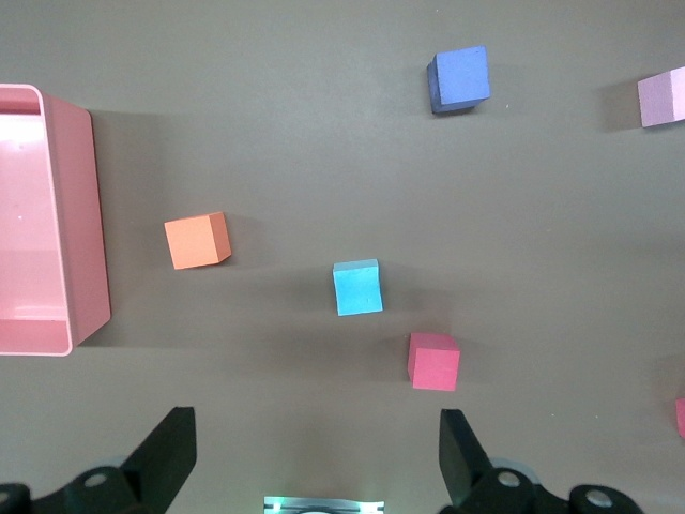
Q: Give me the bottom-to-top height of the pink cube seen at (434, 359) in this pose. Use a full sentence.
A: The pink cube seen at (434, 359) rises 6.1 cm from the work surface.
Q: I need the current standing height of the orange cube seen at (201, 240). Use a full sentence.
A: As it sits, the orange cube seen at (201, 240) is 6.3 cm tall.
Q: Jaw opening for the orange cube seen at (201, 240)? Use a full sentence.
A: The breadth of the orange cube seen at (201, 240) is about 7.6 cm.
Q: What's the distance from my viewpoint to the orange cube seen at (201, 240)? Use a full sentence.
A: In this image, the depth of the orange cube seen at (201, 240) is roughly 52.7 cm.
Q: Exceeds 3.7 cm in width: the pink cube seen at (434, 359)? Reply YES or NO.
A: YES
